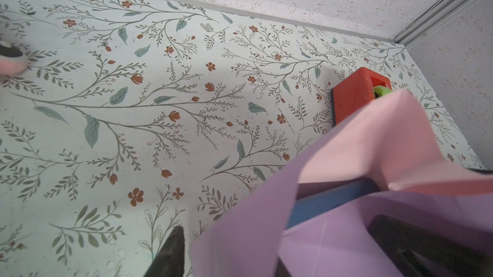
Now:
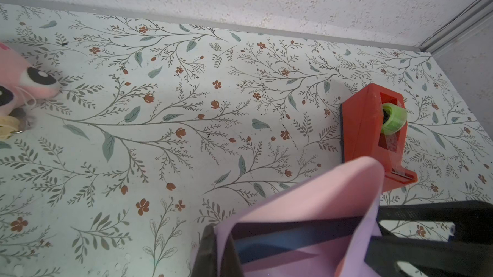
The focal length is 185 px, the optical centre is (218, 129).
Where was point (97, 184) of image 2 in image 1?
[80, 174]
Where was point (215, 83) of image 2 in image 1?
[208, 65]
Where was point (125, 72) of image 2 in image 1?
[108, 50]
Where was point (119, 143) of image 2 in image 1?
[105, 127]
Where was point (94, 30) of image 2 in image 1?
[68, 0]
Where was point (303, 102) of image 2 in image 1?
[296, 87]
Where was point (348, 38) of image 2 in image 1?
[333, 28]
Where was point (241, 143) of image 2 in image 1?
[238, 127]
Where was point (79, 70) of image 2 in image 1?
[52, 45]
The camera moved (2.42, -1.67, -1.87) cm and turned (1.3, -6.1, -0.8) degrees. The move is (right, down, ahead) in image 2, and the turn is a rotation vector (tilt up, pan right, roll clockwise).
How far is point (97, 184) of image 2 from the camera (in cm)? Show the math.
Same point in image 1: (80, 174)
Lens distortion: small
Corrected for the turn = (80, 174) rotated by (-1.3, 6.1, 0.8) degrees = (107, 174)
Shift in x = 107 − 97 = 10 px
Pixels from centre = 107 − 218 = -111 px
Depth = (focal length × move right − pixels from centre × move ahead) / shift = (185 × 2.42 − (-111) × (-1.87)) / 10 = (447.7 − 207.57) / 10 = 240.13 / 10 = 24.0 cm
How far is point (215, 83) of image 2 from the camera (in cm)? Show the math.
Same point in image 1: (208, 65)
Lens distortion: small
Corrected for the turn = (208, 65) rotated by (-1.3, 6.1, 0.8) degrees = (229, 70)
Shift in x = 229 − 215 = 14 px
Pixels from centre = 229 − 218 = 11 px
Depth = (focal length × move right − pixels from centre × move ahead) / shift = (185 × 2.42 − 11 × (-1.87)) / 14 = (447.7 − (-20.57)) / 14 = 468.27 / 14 = 33.4 cm
